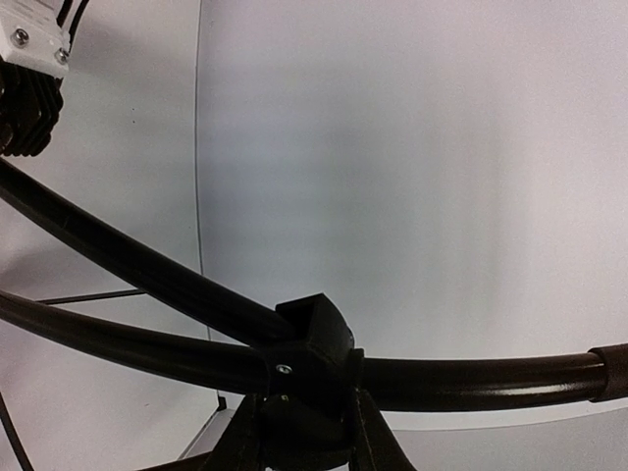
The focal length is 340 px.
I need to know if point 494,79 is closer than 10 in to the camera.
no

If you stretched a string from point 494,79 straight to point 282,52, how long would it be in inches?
13.8 in

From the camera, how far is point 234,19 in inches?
20.1 in

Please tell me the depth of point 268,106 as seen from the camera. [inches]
20.5 in

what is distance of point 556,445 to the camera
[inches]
17.0 in

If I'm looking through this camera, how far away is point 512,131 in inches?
17.6 in

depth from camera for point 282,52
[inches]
19.9 in

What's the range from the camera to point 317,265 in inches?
21.4 in

